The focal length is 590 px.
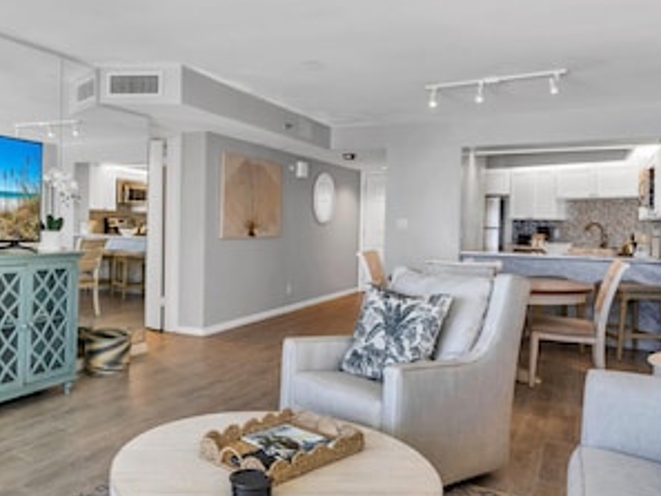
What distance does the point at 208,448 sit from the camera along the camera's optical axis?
1.72 meters

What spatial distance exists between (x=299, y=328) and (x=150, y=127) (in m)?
2.68

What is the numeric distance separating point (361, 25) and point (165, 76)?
5.14ft

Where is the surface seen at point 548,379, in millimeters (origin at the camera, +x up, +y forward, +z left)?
(-962, 4760, -1563)

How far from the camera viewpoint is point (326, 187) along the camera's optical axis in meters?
8.29

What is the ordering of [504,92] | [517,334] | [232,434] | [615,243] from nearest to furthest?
[232,434], [517,334], [504,92], [615,243]

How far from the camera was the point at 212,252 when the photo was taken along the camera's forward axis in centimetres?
587

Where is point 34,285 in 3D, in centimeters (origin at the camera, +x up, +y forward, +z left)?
(-23, 339, 182)

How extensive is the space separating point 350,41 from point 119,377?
282 centimetres

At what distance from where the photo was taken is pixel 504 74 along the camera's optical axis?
4.72m

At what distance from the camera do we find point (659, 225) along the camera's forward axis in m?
6.68

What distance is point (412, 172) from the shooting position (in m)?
6.79

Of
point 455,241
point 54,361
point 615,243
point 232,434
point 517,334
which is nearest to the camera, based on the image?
point 232,434

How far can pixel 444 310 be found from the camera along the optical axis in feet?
9.05

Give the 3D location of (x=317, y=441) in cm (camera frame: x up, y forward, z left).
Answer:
(-59, 185, 6)

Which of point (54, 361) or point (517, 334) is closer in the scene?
point (517, 334)

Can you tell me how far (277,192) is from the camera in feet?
22.8

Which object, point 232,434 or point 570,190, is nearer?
point 232,434

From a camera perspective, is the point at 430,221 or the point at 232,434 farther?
the point at 430,221

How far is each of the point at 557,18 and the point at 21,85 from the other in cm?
333

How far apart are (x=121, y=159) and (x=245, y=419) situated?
11.4 feet

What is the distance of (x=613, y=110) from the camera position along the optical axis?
601 cm

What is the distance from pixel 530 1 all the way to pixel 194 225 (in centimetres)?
364
